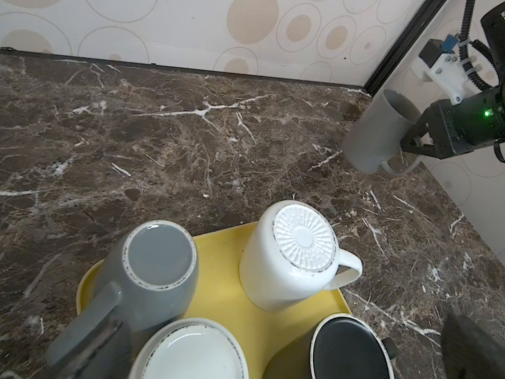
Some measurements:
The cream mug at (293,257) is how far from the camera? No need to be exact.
301 mm

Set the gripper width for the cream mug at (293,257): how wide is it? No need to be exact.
108 mm

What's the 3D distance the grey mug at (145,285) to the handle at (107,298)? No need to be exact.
28 mm

